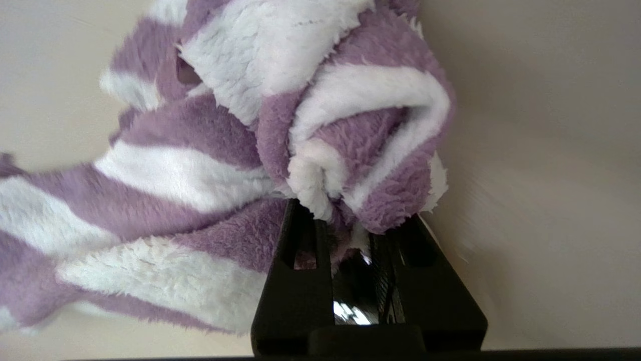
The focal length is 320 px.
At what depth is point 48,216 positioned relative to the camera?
162 mm

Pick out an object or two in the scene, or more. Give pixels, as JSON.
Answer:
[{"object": "towel", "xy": [200, 176]}]

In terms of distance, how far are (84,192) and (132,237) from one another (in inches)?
1.42

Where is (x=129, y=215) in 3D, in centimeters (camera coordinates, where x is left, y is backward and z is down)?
(9.2, -15.2, 1.6)

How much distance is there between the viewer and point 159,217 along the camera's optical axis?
0.145m

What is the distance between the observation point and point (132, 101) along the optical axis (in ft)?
0.510

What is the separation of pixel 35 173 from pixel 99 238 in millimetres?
51

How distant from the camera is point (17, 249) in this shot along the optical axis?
0.164m

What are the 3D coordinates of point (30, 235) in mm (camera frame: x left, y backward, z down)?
(149, -163, 27)

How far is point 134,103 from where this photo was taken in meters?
0.155

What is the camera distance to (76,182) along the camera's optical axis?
16.0 cm

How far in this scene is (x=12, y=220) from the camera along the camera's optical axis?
0.163 meters

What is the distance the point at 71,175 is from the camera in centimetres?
16.1
